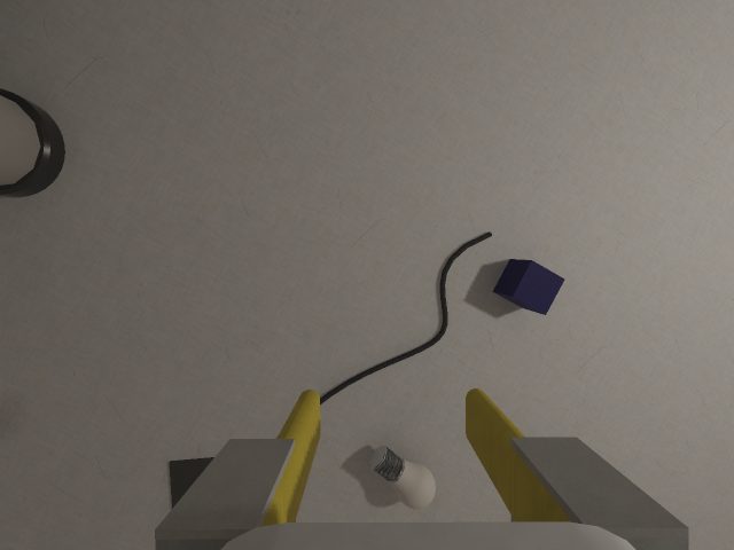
The move that takes the tool tip to the bulb, in its own frame, is 2.6 cm right, 15.0 cm down and 20.2 cm forward.
To be level with the cube @ [529, 285], the gripper must still advance 19.9 cm.
The gripper's vertical error to the cube @ [529, 285], expressed in its own frame, is 4.3 cm up.
The horizontal and vertical correction to target the point at [428, 86] is 5.0 cm right and 24.6 cm up.
To aim directly at the point at [577, 54], the end effector must shift, in its own camera frame, up.
